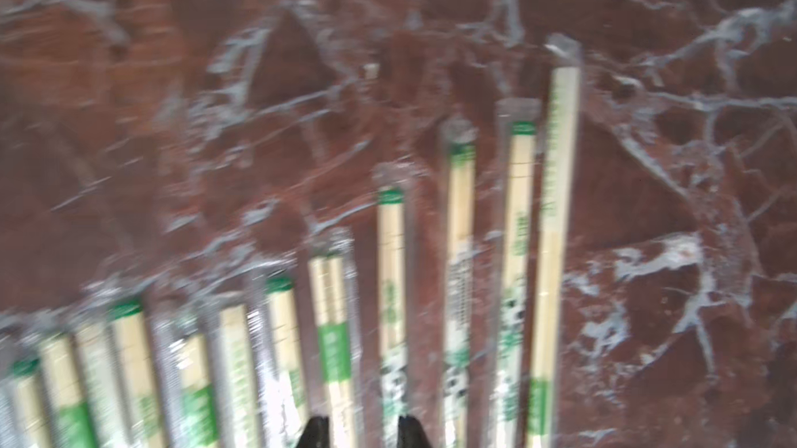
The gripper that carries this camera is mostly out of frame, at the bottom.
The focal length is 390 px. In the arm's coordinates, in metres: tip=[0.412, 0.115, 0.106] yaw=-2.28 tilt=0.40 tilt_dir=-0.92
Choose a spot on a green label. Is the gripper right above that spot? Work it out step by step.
Green label: at (332, 334)
Going straight down, the gripper lands at: (346, 308)
Error right in the image ≈ -0.007 m
Error up in the image ≈ -0.012 m
Image right, in the arm's axes = (cos(yaw), sin(yaw)) = (cos(-2.28), sin(-2.28)) = (-0.651, -0.759)
Image up, in the arm's axes = (-sin(yaw), cos(yaw)) = (0.759, -0.651)
Move = error right * image right + error up * image up = -0.007 * (-0.651, -0.759) + (-0.012) * (0.759, -0.651) = (-0.005, 0.013) m
Target = tip + move = (0.412, 0.115) + (-0.005, 0.013) = (0.407, 0.128) m
Distance to move = sqrt((-0.005)^2 + 0.013^2) = 0.014 m
Lined up (within 0.02 m)? 0.014 < 0.02, so yes
